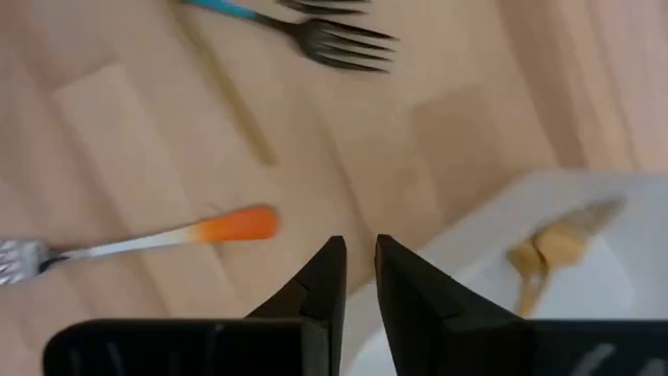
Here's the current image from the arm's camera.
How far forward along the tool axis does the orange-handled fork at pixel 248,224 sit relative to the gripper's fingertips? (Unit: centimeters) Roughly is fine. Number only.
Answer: 9
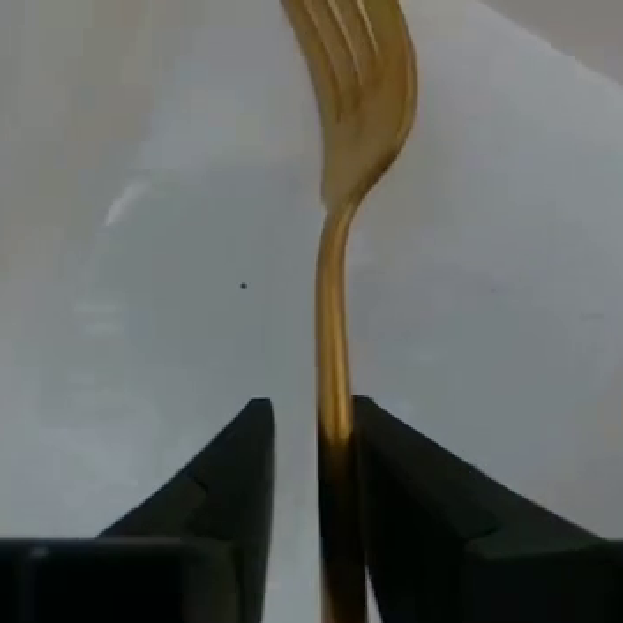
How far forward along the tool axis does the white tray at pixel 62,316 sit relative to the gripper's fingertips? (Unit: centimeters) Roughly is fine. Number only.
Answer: 3
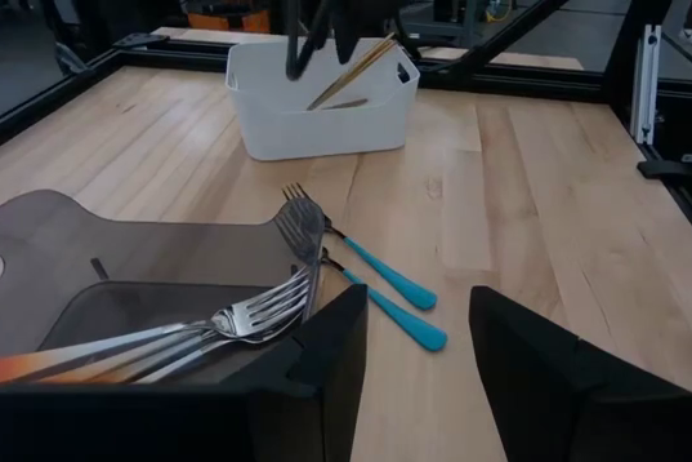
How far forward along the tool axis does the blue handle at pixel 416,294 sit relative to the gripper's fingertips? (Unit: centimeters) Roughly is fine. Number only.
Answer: 18
